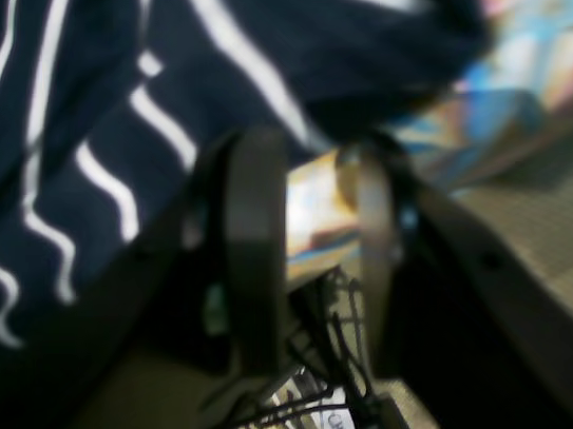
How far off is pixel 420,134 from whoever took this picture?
about 5.7 inches
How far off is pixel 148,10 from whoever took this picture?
about 6.7 inches
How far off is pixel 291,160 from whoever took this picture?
about 6.2 inches
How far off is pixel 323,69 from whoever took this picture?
about 5.9 inches
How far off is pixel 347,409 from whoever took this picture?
about 34.9 inches
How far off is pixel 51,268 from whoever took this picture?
about 7.2 inches
